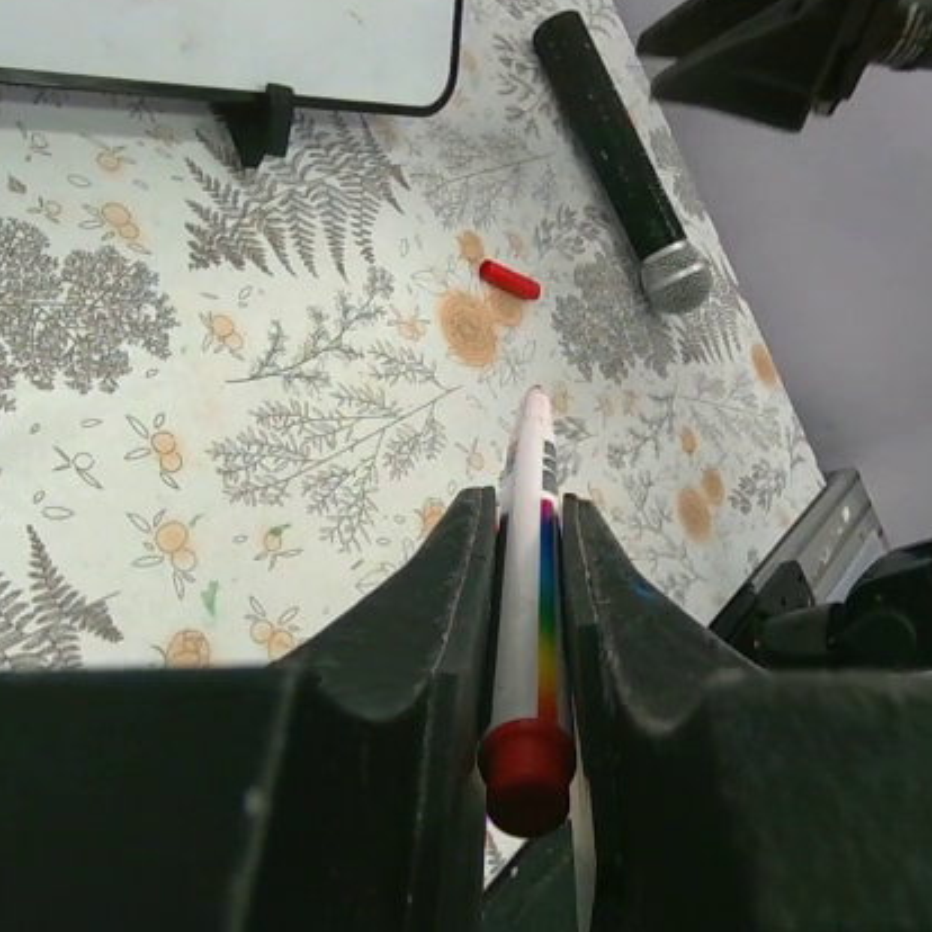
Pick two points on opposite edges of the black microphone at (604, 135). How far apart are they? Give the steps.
Actual span ~ 23.0 cm
Edges: (547, 22), (691, 309)
Span in pixels = sqrt((691 - 547)**2 + (309 - 22)**2) = 321 px
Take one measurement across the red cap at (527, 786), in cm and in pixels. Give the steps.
Actual span ~ 1.1 cm
Edges: (527, 719), (527, 836)
Span in pixels = 836 - 719 = 117 px
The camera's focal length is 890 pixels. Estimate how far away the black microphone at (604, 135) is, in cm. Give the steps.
Distance = focal length * actual span / span in pixels = 890 * 23.0 / 321 = 63.8 cm
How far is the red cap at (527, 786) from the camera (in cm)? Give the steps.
Distance = focal length * actual span / span in pixels = 890 * 1.1 / 117 = 8.4 cm
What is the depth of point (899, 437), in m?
0.810
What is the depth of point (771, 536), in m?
0.687
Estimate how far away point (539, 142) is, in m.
0.611
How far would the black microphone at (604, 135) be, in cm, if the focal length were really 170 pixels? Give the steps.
Distance = focal length * actual span / span in pixels = 170 * 23.0 / 321 = 12.2 cm
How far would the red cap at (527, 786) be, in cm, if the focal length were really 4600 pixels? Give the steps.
Distance = focal length * actual span / span in pixels = 4600 * 1.1 / 117 = 43.2 cm
